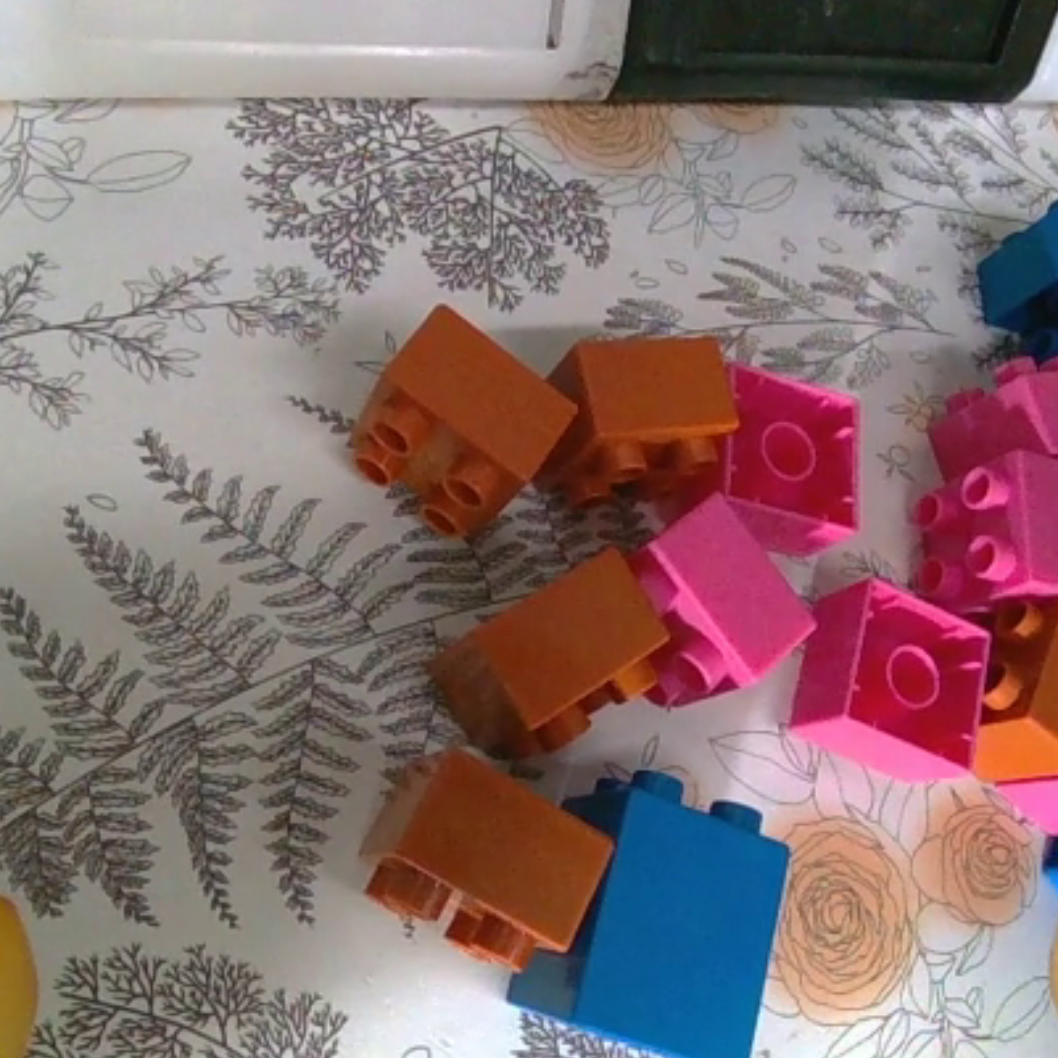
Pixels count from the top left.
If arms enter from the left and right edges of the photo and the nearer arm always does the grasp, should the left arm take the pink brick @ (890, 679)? No
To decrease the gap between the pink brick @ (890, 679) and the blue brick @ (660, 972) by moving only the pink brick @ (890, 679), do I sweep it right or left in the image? Left
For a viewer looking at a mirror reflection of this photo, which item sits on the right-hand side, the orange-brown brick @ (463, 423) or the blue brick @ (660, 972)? The orange-brown brick
